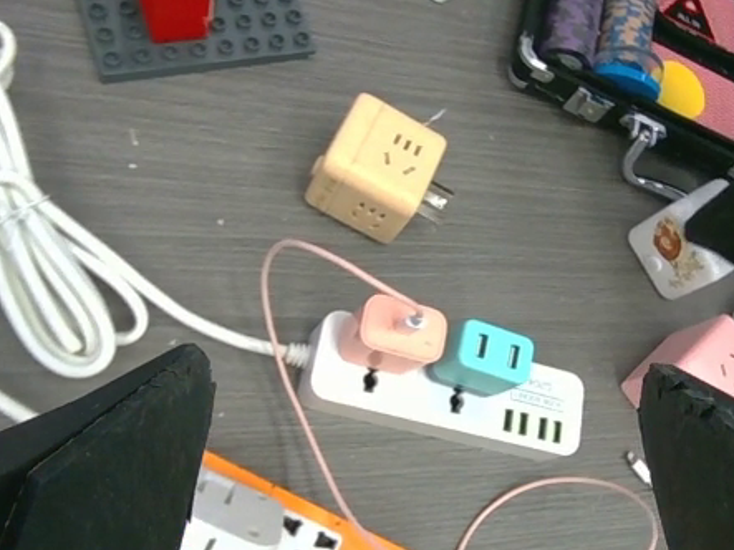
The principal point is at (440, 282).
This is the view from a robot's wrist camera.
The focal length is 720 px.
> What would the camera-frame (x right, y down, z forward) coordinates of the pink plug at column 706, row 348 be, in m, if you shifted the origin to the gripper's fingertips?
[0.163, 0.021, 0.279]
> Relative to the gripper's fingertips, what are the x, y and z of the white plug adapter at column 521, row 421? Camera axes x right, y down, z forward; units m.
[0.048, 0.059, 0.252]
